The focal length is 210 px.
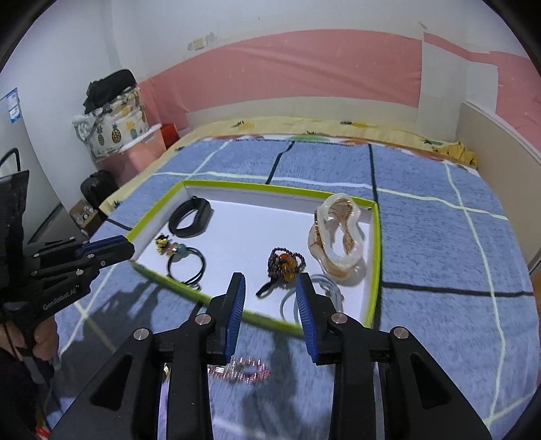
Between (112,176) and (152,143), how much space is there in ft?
1.295

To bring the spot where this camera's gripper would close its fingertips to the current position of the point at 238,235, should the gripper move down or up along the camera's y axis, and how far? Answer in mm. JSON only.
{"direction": "up", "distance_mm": 27}

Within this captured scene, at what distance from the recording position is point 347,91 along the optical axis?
3.238 ft

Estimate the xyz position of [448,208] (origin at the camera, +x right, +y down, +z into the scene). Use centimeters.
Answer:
(26.8, -2.8, 22.5)

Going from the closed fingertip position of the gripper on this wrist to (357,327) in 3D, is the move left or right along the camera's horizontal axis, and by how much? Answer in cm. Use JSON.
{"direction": "right", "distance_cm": 3.4}

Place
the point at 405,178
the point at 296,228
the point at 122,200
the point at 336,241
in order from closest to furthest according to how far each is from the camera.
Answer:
the point at 336,241
the point at 296,228
the point at 405,178
the point at 122,200

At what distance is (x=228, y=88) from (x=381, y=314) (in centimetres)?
155.6

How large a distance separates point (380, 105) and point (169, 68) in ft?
5.227

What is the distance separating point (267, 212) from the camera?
0.864ft

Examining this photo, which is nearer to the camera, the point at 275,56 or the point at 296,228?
the point at 296,228

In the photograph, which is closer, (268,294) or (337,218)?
(268,294)

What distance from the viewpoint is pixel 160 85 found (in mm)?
1312

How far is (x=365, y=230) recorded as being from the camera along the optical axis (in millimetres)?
221

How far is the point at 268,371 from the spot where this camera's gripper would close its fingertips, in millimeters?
74

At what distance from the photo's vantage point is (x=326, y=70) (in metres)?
0.938

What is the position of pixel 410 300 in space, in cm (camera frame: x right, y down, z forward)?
(13.2, 6.8, 15.4)

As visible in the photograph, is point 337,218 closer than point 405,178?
Yes

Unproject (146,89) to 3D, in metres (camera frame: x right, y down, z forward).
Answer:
(-1.095, -1.227, 1.311)

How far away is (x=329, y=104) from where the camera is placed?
109.2cm

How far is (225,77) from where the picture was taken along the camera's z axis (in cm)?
116.0

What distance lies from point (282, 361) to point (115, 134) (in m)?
1.449

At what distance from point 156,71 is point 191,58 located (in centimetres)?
42.0

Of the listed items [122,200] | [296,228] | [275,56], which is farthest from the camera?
[275,56]

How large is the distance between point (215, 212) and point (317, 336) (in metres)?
0.237

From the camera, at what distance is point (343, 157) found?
1.071 ft

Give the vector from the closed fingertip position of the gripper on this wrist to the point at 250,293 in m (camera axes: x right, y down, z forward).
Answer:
(-0.019, 0.025, 0.058)

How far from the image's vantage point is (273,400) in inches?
4.58
